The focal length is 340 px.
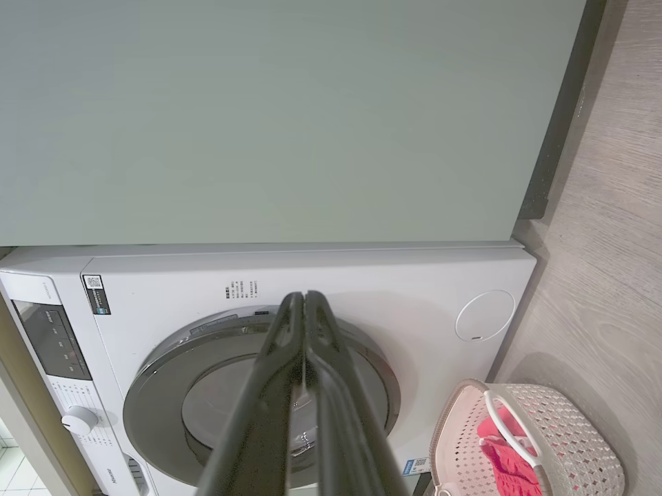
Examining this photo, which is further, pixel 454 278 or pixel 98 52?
pixel 454 278

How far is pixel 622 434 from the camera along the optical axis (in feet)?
1.526

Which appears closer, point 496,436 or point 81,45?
point 81,45

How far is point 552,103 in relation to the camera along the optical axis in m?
0.496

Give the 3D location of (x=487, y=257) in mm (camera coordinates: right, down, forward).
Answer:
(258, 18, 579)

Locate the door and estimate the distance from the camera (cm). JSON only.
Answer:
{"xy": [158, 386], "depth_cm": 51.0}

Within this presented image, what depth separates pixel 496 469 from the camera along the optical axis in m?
0.565

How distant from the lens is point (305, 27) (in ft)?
1.309

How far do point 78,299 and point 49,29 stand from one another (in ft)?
1.108

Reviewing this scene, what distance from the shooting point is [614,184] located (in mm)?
505

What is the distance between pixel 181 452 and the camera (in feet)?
1.971

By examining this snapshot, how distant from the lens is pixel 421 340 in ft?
2.031

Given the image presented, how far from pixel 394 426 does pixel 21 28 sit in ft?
2.647

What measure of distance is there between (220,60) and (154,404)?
52.5cm

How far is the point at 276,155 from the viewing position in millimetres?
447

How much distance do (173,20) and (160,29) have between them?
0.017 meters

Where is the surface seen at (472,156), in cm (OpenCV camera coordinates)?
(19.9, -12.9, 50.3)

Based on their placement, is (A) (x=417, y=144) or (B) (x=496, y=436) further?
(B) (x=496, y=436)
